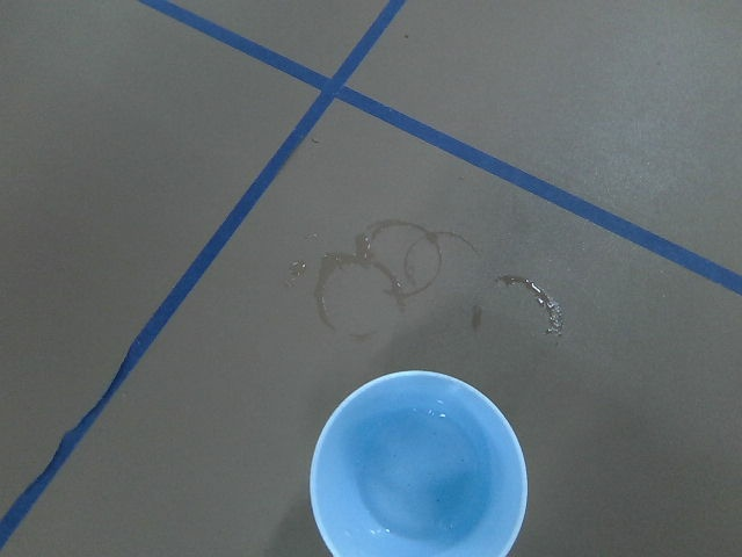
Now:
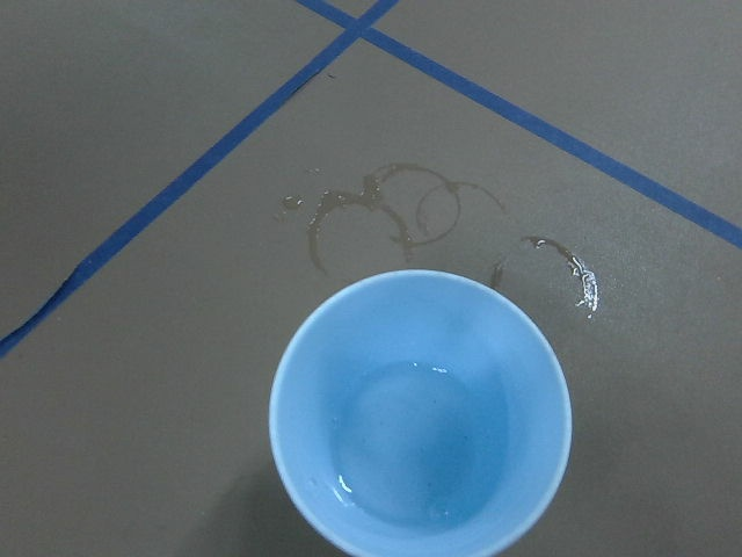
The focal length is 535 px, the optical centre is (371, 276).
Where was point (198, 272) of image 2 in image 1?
[229, 341]
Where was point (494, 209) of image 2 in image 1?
[470, 254]
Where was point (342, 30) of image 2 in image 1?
[319, 92]
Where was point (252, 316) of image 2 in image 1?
[279, 374]
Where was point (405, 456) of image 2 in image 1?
[416, 480]
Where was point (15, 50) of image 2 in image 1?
[31, 148]
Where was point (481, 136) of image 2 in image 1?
[453, 185]
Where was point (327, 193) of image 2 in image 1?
[326, 256]
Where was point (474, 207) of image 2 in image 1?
[453, 254]
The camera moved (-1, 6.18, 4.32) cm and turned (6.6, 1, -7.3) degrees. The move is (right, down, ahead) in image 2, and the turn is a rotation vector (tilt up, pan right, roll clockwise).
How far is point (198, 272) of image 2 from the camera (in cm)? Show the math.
Same point in image 1: (229, 341)
Lens distortion: small
Corrected for the turn = (229, 341) rotated by (-6.6, -1, 7.3) degrees = (205, 385)
Shift in y = 385 − 272 = 113 px
Pixels from centre = 385 − 276 = 109 px
Depth = (focal length × move down − pixels from centre × move ahead) / shift = (535 × 6.18 − 109 × 4.32) / 113 = (3306.3 − 470.88) / 113 = 2835.42 / 113 = 25.1 cm
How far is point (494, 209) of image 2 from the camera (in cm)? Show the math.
Same point in image 1: (470, 254)
Lens distortion: small
Corrected for the turn = (470, 254) rotated by (-6.6, -1, 7.3) degrees = (459, 328)
Shift in y = 328 − 209 = 119 px
Pixels from centre = 328 − 276 = 52 px
Depth = (focal length × move down − pixels from centre × move ahead) / shift = (535 × 6.18 − 52 × 4.32) / 119 = (3306.3 − 224.64) / 119 = 3081.66 / 119 = 25.9 cm
